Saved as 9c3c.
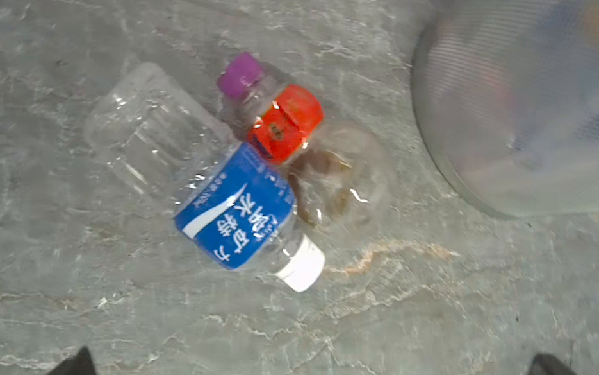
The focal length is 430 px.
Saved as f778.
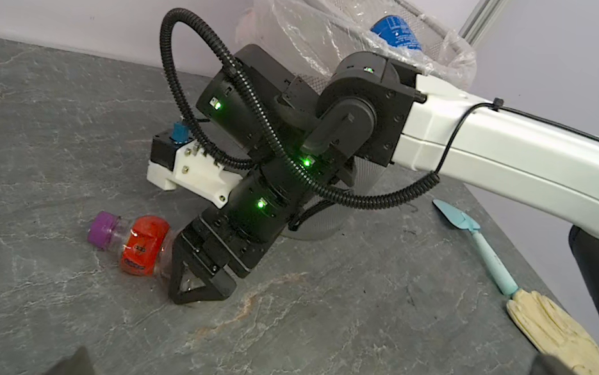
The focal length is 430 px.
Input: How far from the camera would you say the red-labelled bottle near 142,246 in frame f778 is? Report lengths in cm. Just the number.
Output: 44.0
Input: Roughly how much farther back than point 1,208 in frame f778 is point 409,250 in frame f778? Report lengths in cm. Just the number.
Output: 25.7
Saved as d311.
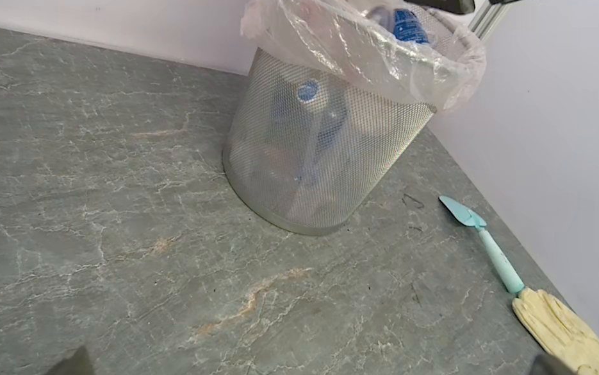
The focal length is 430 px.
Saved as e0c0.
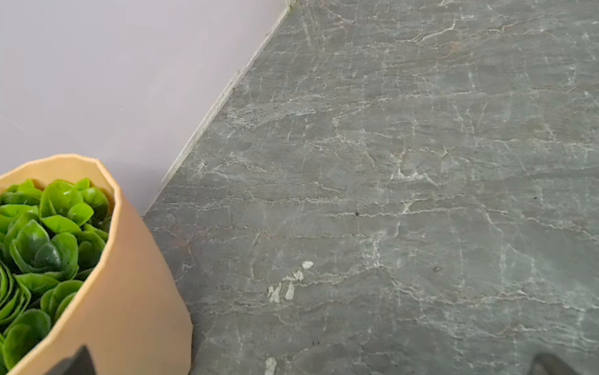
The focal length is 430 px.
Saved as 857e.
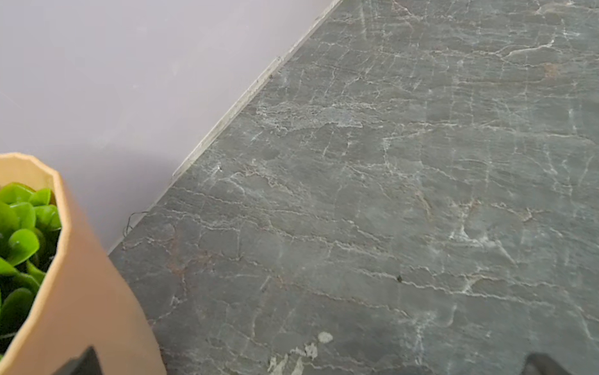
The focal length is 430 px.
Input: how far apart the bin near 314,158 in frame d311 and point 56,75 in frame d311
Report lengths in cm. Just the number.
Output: 38.0
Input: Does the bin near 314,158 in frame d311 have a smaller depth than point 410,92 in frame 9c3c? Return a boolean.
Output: false
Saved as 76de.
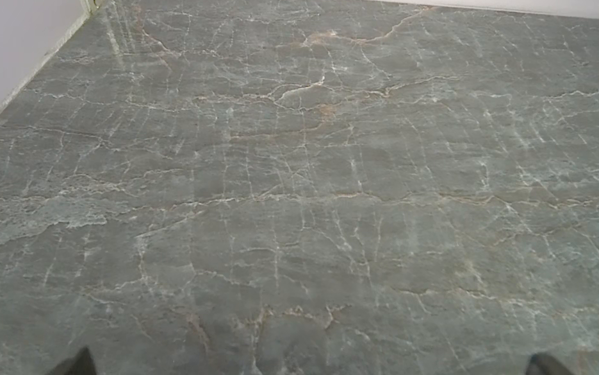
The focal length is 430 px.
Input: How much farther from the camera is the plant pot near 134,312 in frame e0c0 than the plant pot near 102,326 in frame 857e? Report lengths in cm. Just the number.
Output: 4.9
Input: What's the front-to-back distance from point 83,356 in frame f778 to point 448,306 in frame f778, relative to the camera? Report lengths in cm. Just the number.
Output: 54.7
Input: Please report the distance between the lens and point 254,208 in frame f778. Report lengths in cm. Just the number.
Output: 38.0
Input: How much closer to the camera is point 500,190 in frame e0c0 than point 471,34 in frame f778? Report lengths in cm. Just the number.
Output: 69.3
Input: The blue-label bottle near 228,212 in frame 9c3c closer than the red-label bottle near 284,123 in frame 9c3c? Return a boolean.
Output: true
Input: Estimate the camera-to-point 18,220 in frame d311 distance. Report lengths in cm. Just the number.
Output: 42.9
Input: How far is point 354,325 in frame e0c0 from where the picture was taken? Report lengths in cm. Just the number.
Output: 27.6
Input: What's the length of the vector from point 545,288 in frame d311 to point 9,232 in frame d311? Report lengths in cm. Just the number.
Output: 80.6
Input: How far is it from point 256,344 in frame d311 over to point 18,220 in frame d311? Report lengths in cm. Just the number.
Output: 26.2
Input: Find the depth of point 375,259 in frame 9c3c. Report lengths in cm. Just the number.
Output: 36.1
